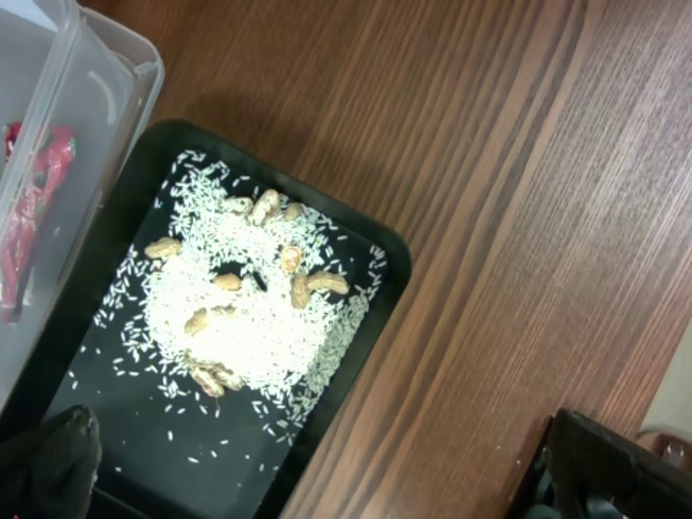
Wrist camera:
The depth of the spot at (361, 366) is 31.3 centimeters.
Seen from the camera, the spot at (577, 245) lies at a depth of 32.9 centimeters.
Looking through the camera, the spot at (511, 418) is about 33.1 centimeters away.
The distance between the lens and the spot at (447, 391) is 32.9 centimeters.
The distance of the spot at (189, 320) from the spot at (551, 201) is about 26.3 centimeters.
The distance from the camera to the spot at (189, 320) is 31.8 centimeters.
